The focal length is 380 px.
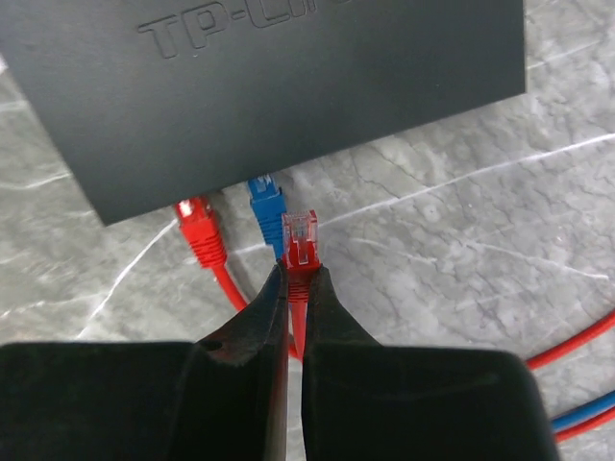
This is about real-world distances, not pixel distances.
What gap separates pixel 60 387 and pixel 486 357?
37mm

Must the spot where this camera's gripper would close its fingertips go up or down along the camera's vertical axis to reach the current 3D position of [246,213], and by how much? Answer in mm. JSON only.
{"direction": "up", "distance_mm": 25}

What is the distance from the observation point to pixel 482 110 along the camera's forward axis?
15.9cm

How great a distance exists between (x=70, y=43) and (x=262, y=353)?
0.107 metres

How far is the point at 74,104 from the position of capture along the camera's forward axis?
4.56 inches

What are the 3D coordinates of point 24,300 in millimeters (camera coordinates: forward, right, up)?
(170, -132, -32)

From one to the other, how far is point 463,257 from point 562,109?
0.260ft

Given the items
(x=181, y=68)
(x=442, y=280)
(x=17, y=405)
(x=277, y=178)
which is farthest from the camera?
(x=442, y=280)

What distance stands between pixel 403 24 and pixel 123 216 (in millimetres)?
114

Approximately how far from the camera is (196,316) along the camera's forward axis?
18.5 cm

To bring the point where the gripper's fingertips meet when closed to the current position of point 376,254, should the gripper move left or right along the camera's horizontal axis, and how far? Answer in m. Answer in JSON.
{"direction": "right", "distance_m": 0.035}

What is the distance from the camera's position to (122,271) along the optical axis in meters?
0.170

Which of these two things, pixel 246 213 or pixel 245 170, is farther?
pixel 246 213

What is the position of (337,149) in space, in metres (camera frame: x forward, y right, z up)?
(0.134, 0.008, 0.028)

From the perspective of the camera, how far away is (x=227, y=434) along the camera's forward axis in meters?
0.049

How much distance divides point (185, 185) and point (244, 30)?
5.4 cm

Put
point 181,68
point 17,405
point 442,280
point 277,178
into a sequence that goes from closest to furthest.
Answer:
point 17,405
point 181,68
point 277,178
point 442,280

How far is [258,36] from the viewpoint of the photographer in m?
0.115

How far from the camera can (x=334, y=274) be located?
18.5 cm

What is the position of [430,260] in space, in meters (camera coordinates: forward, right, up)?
(0.189, 0.058, -0.016)

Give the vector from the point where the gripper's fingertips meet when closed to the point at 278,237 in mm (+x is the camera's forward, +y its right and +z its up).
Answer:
(7, -10, 15)

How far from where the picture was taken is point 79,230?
0.522ft

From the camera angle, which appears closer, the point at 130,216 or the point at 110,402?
the point at 110,402

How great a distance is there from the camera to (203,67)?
4.58 inches

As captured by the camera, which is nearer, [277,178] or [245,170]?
[245,170]

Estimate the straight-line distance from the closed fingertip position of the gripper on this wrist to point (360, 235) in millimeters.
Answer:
42

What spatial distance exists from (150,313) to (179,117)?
0.339 ft
